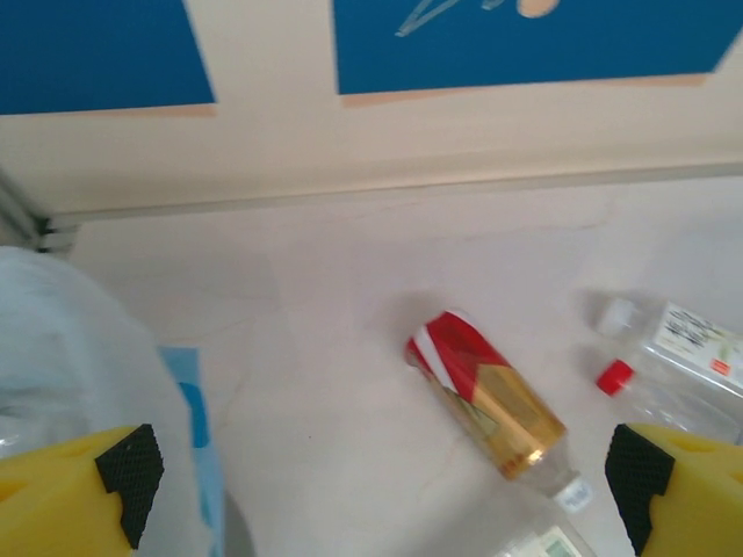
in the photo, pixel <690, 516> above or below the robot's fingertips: Below
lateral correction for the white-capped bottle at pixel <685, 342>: Right by 0.28 m
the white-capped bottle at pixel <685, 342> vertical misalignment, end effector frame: Down by 0.15 m
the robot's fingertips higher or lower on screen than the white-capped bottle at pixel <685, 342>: Lower
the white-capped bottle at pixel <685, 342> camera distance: 0.40 m
